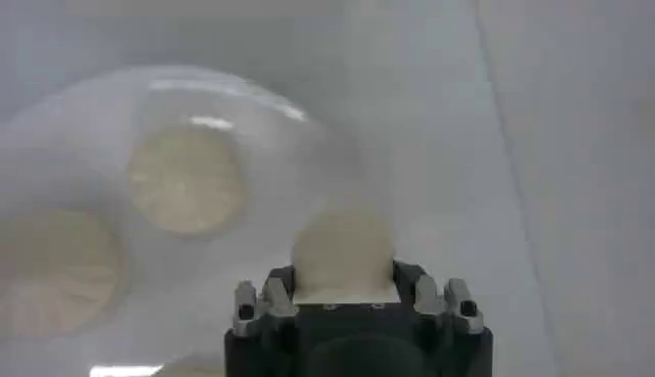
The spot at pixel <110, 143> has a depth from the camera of 22.9 cm.
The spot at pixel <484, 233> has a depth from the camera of 31.9 cm.
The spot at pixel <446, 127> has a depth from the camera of 31.7 cm.
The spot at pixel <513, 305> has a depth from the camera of 32.1 cm.
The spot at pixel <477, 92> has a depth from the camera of 33.0 cm.
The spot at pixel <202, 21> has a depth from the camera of 26.1 cm.
